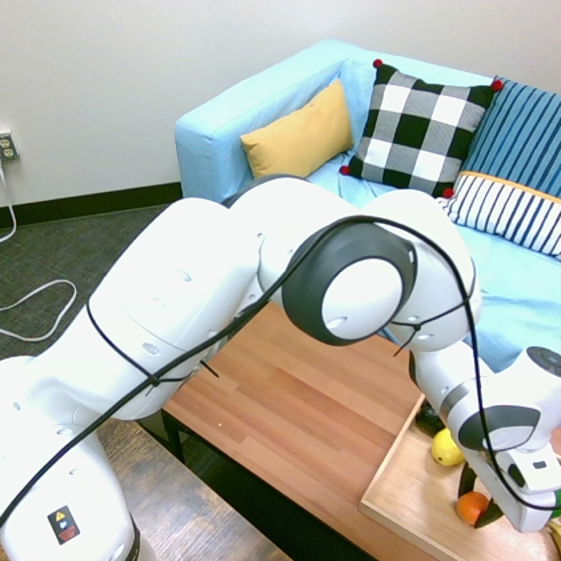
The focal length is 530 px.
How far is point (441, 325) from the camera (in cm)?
52.3
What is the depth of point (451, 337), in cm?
53.8
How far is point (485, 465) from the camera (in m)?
0.83
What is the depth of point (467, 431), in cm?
67.8
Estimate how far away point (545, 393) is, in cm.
67.6
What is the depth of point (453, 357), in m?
0.73
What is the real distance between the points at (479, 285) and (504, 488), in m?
0.41
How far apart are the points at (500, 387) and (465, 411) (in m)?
0.05
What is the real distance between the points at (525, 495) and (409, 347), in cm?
34.1
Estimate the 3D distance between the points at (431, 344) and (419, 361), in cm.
21.7
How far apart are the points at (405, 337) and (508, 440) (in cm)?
25.4
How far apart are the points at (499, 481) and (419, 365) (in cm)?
22.8
